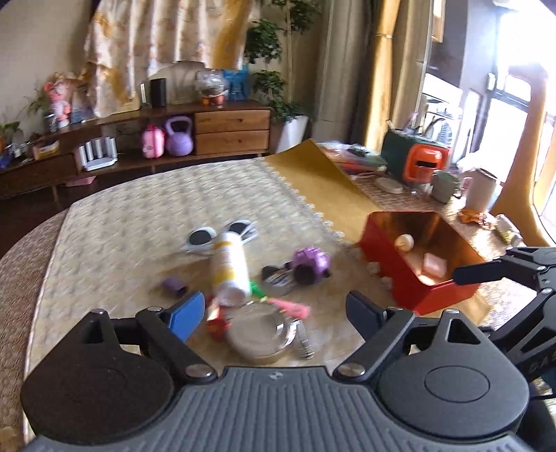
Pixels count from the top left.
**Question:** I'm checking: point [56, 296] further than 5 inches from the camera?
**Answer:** yes

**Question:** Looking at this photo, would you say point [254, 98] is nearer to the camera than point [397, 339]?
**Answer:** no

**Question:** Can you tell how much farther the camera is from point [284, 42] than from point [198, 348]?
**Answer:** Looks like 48.1 inches.

